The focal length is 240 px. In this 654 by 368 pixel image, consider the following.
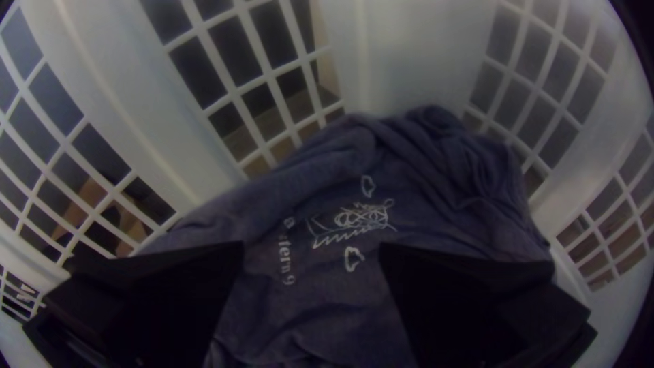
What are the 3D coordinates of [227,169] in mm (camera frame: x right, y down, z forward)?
(-50, -11, 135)

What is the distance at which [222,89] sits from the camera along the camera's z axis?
10.6 centimetres

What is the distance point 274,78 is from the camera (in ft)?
0.391

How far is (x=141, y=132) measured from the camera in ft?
0.297

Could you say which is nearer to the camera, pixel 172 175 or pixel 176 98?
pixel 176 98

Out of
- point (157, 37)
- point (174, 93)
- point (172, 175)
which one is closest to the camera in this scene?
point (157, 37)

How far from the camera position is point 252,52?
0.102 meters

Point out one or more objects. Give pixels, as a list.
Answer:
- dark blue shirt [313, 313]

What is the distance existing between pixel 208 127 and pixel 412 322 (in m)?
0.131

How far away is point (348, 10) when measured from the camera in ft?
0.336

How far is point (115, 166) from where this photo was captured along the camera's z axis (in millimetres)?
90

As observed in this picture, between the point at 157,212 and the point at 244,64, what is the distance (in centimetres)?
10.0

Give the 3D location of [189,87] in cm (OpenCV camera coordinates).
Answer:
(-5.9, -4.9, 9.6)

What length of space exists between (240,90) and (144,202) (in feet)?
0.280

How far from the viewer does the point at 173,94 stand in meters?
0.091

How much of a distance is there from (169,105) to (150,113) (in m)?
0.011

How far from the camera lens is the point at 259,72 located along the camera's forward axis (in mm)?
112
